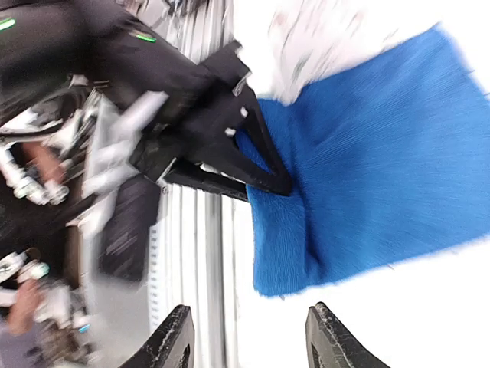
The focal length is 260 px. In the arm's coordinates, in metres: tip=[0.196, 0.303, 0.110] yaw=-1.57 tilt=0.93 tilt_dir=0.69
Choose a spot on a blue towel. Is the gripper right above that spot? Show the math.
Blue towel: pixel (381, 142)
Going straight down, the gripper lands at: (343, 277)
Error right in the picture ≈ 0.038 m
Error up in the picture ≈ 0.091 m
Picture right, in the arm's axes = (cos(yaw), sin(yaw)) = (cos(-1.57), sin(-1.57)) = (0.001, -1.000)
Picture up, in the arm's axes = (-sin(yaw), cos(yaw)) = (1.000, 0.001)
Move = error right * picture right + error up * picture up = 0.038 * (0.001, -1.000) + 0.091 * (1.000, 0.001) = (0.091, -0.038) m
Target = tip + move = (0.196, 0.303) + (0.091, -0.038) = (0.287, 0.265) m
Length of the move = sqrt(0.091^2 + (-0.038)^2) = 0.099 m
Lined up (within 0.02 m)? 0.099 >= 0.02, so no
